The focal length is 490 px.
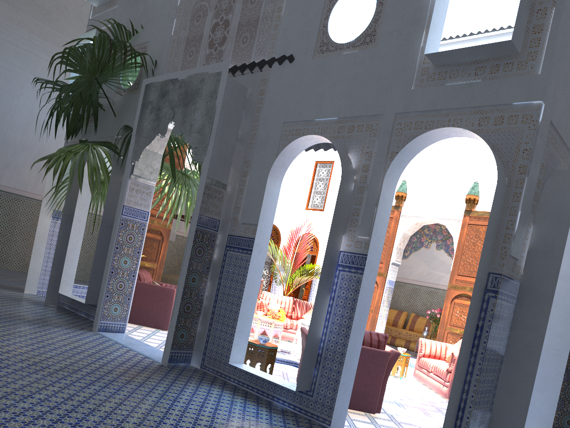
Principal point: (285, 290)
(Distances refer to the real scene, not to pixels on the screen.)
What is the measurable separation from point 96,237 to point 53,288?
13.6 feet

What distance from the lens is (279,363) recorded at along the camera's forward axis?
5.61 m

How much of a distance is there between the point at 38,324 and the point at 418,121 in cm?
356

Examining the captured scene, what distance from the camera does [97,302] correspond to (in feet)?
16.8

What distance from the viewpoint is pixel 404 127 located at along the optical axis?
116 inches

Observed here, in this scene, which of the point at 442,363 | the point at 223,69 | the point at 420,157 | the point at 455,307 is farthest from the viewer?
the point at 420,157

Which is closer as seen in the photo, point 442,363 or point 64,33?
point 442,363

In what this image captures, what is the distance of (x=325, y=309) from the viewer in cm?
316

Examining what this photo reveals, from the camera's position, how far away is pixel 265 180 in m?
3.69

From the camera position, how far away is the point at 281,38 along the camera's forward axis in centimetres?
377

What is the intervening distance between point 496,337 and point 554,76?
4.53 feet

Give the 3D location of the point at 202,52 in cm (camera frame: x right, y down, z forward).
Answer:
(-76, -218, 446)

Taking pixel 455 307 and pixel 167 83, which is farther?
pixel 455 307

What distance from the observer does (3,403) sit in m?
2.30

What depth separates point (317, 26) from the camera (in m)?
3.53

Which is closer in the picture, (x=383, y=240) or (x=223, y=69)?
(x=383, y=240)

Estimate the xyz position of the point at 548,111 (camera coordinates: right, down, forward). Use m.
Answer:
(1.37, -0.93, 2.53)

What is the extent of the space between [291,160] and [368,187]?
2.36ft

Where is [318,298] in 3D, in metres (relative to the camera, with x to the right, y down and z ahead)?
(0.21, 0.05, 3.08)

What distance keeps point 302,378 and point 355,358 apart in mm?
384

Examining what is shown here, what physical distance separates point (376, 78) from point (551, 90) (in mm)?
1056

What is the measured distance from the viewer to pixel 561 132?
2766 millimetres

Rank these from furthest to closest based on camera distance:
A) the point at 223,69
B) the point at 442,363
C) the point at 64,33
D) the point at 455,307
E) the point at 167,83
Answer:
the point at 64,33 > the point at 455,307 > the point at 442,363 > the point at 167,83 > the point at 223,69
